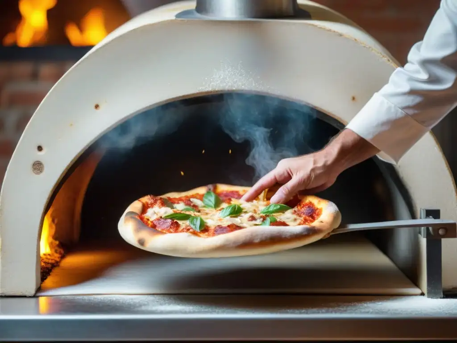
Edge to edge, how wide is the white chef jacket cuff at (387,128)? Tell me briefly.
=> About 0.09 meters, judging by the image.
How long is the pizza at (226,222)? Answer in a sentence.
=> I'd say 0.33 meters.
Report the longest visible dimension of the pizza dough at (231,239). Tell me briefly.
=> Somewhere around 0.31 meters.
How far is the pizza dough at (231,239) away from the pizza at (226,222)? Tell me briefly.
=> approx 0.12 meters
